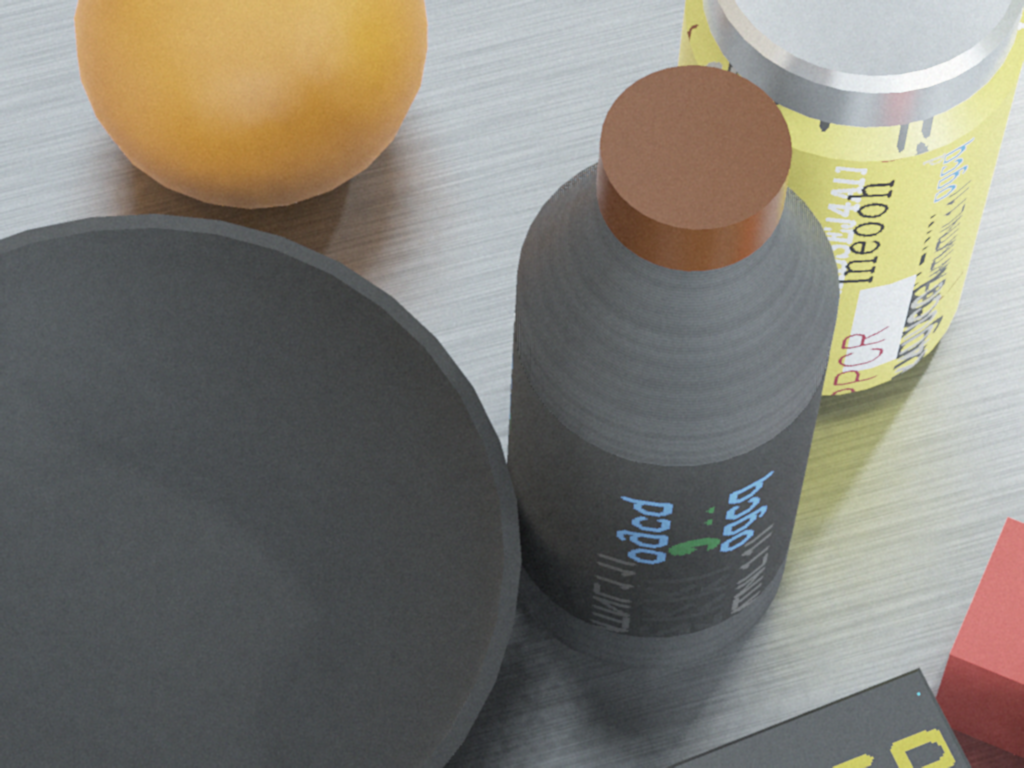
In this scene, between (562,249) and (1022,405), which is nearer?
(562,249)

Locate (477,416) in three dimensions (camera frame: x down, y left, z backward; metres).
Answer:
(0.006, 0.006, -0.665)

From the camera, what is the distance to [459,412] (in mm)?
669

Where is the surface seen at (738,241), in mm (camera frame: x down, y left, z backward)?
(-22, -35, -569)

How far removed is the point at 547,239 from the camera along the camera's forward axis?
0.601 meters

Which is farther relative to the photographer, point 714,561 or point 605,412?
point 714,561

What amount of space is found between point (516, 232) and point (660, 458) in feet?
0.426

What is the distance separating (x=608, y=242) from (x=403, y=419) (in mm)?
110

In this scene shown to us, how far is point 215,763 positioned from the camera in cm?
66.8

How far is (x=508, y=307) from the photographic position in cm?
71.9

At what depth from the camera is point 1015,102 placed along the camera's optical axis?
0.744 m

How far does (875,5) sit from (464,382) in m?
0.106

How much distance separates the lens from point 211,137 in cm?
68.4

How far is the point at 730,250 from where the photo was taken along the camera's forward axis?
57.1 centimetres

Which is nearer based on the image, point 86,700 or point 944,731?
point 944,731

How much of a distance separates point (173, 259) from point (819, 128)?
13.2cm

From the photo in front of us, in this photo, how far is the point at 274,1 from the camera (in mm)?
678
